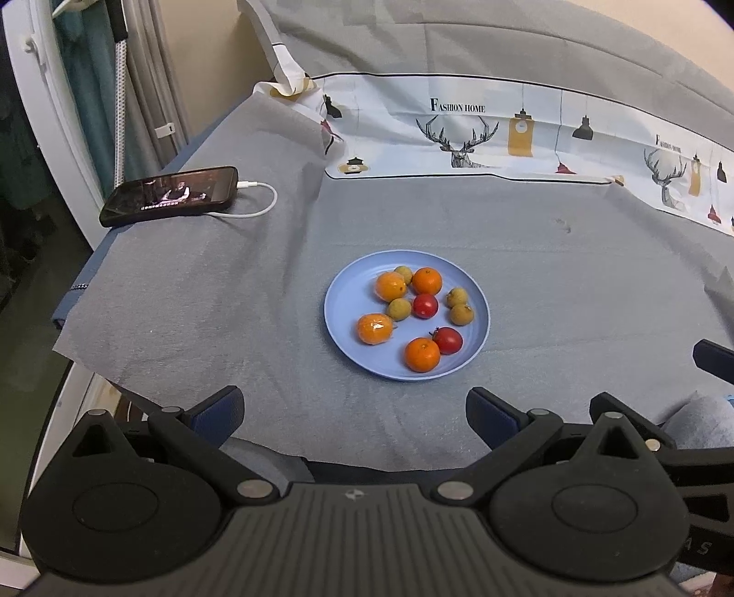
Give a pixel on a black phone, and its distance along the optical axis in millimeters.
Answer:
(169, 194), 316 millimeters

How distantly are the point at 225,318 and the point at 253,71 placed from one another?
2.798ft

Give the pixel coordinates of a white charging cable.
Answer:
(275,198)

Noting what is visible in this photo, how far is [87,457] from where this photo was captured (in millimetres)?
56

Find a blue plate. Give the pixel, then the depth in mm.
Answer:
(349, 284), 437 mm

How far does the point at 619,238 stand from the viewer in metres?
0.510

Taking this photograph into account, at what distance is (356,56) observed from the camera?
57.1 cm

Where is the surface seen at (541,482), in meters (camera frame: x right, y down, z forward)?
(0.039, 0.037, 0.057)

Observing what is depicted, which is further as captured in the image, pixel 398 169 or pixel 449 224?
pixel 398 169

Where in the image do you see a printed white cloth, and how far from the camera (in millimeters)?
(504, 132), 654 millimeters

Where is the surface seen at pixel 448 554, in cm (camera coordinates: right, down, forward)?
(1.4, 3.9, 4.2)

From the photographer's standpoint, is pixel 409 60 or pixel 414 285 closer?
pixel 414 285

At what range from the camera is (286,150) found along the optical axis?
465mm

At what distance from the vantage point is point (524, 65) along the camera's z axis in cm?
53.8

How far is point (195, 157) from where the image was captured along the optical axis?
37.6cm

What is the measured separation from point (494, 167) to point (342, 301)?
1.588ft

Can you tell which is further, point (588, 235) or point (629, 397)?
point (588, 235)

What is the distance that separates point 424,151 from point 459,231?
27.5cm

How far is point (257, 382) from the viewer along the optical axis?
0.968 feet

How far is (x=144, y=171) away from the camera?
2.433 ft

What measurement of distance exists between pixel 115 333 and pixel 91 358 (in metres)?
0.030
